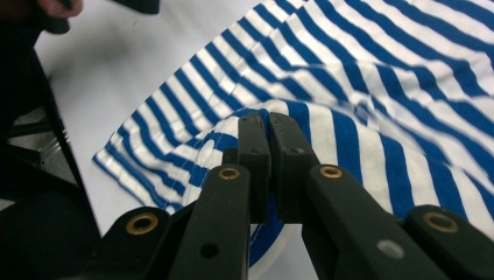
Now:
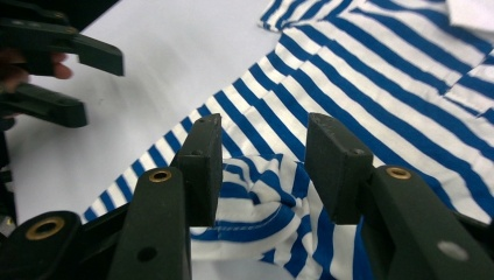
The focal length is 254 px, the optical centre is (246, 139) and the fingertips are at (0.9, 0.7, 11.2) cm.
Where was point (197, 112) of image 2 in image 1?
[221, 38]
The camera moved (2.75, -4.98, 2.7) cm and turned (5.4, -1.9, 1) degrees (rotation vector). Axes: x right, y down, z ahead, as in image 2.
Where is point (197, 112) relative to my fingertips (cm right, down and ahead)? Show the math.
Same point in image 1: (221, 38)
Lens distortion: small
Without the rotation = (221, 38) rotated by (-5.4, 1.9, -1) degrees = (229, 65)
Disparity in y = 65 - 112 = -47 px
Pixels from centre = 65 - 139 = -74 px
Depth = (focal length · move down - pixels from centre · move ahead) / disparity = (254 · (-4.98) - (-74) · 2.7) / (-47) = (-1264.92 - (-199.8)) / (-47) = -1065.12 / (-47) = 22.7 cm
Right of the camera = (x - centre x) · depth / focal length = (197 - 246) · 22.7 / 254 = -4.4 cm
Down from the camera = (y - centre y) · depth / focal length = (112 - 139) · 22.7 / 254 = -2.4 cm
From the fingertips = (right, down, depth) - fingertips = (-4.4, -2.4, 22.7) - (0.9, 0.7, 11.2) = (-5.3, -3.1, 11.5) cm
Between the fingers? no
